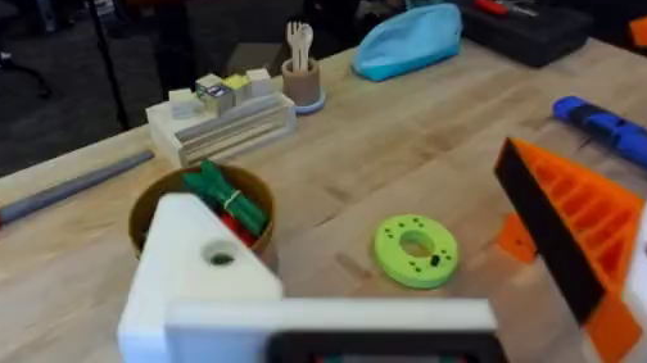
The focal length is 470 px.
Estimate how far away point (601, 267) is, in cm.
11.3
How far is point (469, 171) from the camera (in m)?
0.62
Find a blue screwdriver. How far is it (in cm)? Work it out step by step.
Pixel: (629, 139)
Endpoints: (619, 154), (635, 123)
Span in pixels = √((635 - 619)² + (154 - 123)²) = 35 px
Actual span ≈ 4.6 cm
Distance from the camera = focal length × actual span / span in pixels = 470 × 4.6 / 35 = 61.8 cm
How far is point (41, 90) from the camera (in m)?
2.46
